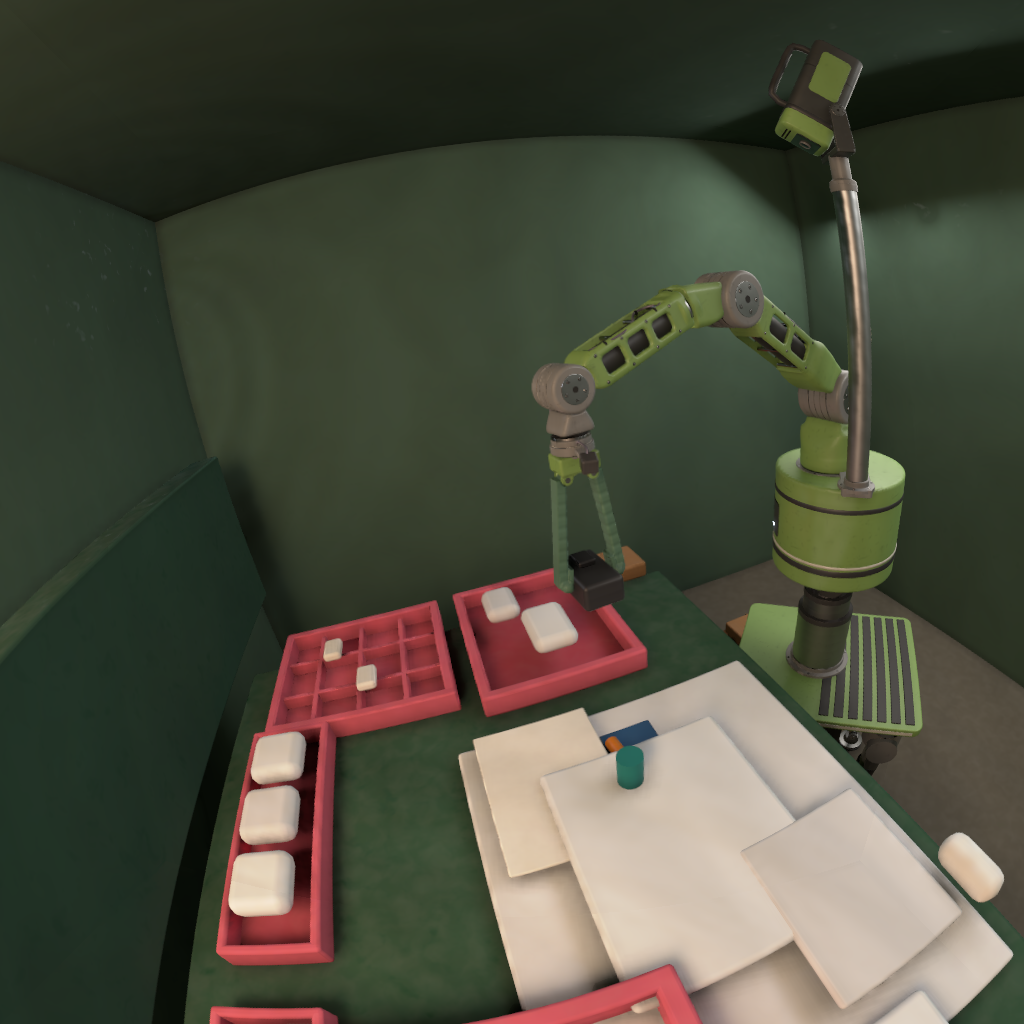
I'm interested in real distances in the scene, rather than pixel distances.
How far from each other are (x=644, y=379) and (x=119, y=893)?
246.2cm

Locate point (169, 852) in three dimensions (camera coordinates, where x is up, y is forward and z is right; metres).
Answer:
(-0.688, 0.717, -0.692)

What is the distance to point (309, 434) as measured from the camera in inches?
77.55

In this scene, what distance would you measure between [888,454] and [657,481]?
3.917 ft

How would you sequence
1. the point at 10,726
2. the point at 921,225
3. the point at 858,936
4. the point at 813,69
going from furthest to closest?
the point at 921,225 > the point at 813,69 > the point at 10,726 > the point at 858,936

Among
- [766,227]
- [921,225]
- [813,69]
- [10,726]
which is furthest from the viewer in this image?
[766,227]

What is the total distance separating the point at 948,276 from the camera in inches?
54.69

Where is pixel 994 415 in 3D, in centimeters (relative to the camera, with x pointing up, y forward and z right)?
(38.0, 137.1, 189.9)

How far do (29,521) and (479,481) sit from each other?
1.707m

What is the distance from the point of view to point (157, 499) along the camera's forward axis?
1.188 metres

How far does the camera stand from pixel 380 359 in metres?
1.940

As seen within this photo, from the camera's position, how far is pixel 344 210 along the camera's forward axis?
66.92 inches

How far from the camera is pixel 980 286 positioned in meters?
1.255

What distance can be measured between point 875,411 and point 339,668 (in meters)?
2.529

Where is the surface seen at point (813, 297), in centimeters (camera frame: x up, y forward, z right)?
(112.4, 221.9, 157.9)

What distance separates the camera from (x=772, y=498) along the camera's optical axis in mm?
2625

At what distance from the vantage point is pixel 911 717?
98.2 cm

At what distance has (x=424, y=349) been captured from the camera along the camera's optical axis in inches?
77.44

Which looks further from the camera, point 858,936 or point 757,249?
point 757,249

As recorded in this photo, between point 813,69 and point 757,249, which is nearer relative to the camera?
point 813,69

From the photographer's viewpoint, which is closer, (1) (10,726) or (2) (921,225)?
(1) (10,726)

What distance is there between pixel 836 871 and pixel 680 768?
342 mm

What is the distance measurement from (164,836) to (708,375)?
8.582ft
